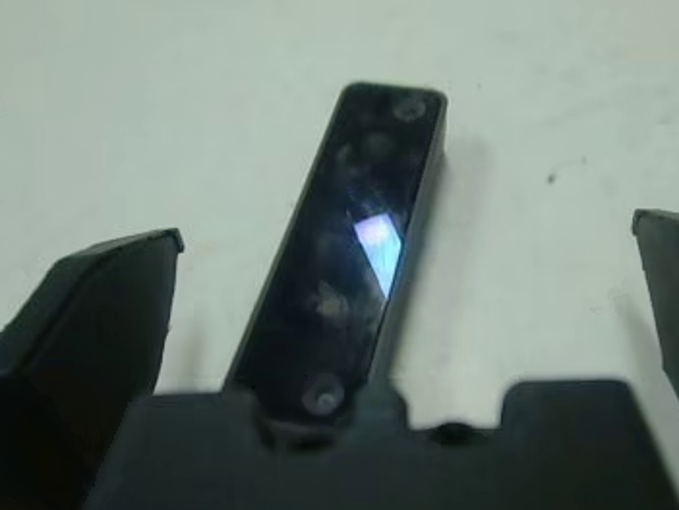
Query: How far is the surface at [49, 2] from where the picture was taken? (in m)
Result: 0.231 m, roughly.
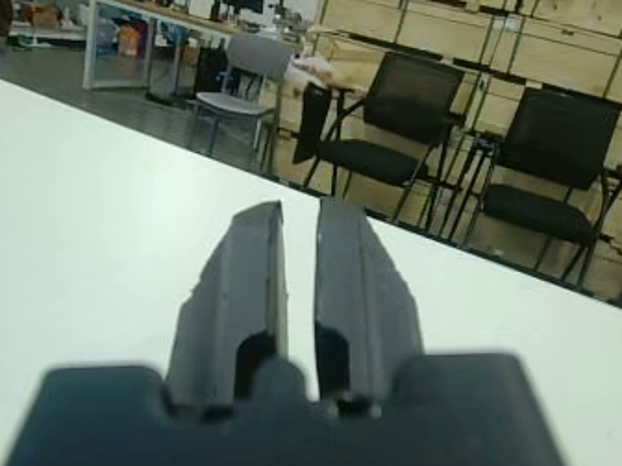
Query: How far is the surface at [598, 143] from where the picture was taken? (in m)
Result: 2.358 m, roughly.
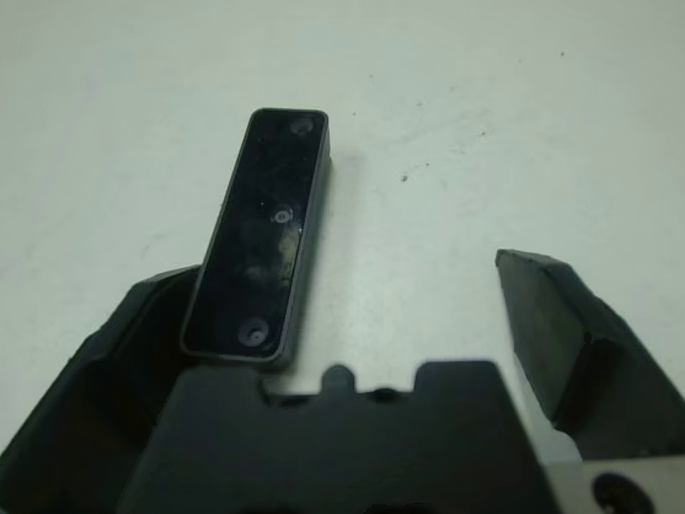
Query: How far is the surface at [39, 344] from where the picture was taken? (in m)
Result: 0.116 m, roughly.
